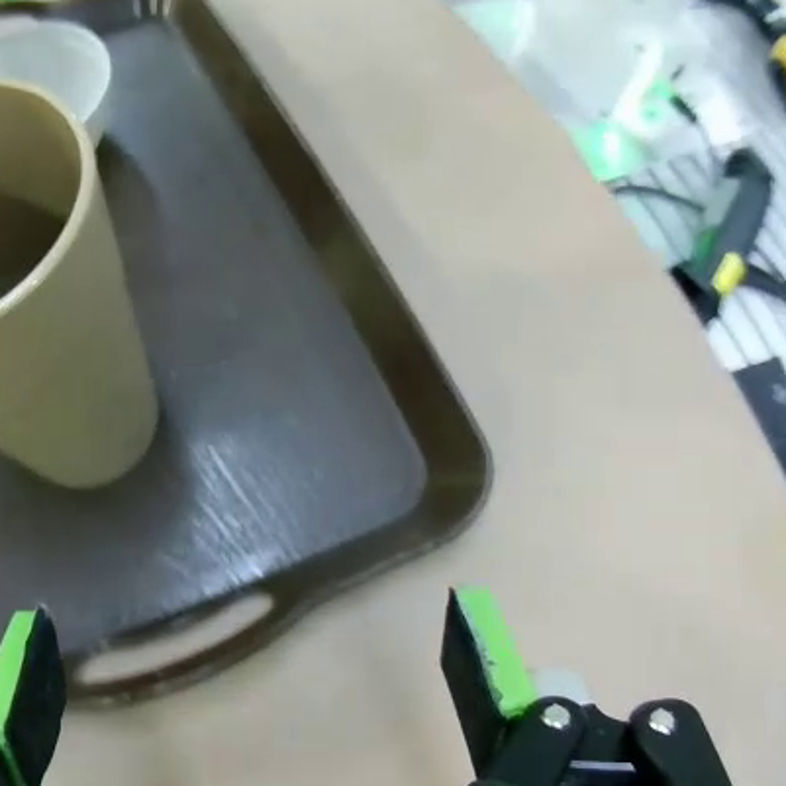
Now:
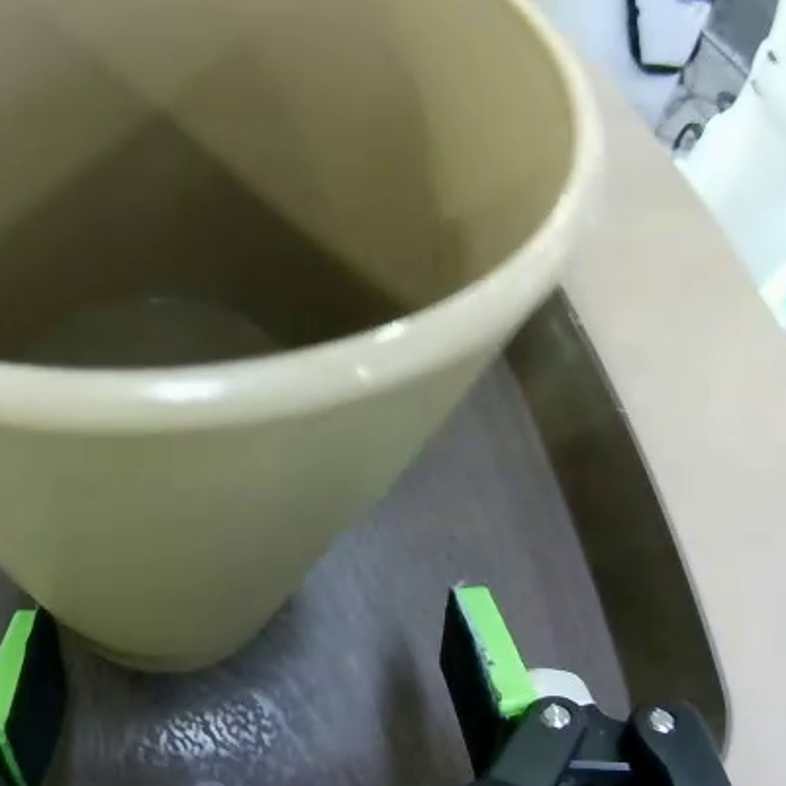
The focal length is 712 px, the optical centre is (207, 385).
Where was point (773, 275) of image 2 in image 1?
[624, 92]
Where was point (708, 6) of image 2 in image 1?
out of view
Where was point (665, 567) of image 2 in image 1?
[424, 363]
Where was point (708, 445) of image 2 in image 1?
[490, 265]
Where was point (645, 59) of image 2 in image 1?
out of view
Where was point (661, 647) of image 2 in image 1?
[434, 421]
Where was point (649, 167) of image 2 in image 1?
[448, 41]
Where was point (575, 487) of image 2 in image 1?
[360, 319]
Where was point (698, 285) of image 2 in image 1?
[488, 134]
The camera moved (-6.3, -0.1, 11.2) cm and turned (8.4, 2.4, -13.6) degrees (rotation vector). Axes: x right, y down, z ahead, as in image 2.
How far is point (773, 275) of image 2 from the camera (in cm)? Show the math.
Same point in image 1: (624, 92)
Lens distortion: too large to triangulate
Depth by eye ~ 41.7 cm
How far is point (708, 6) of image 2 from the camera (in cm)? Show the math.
Same point in image 1: out of view, so can't triangulate
Depth by eye ~ 139.7 cm
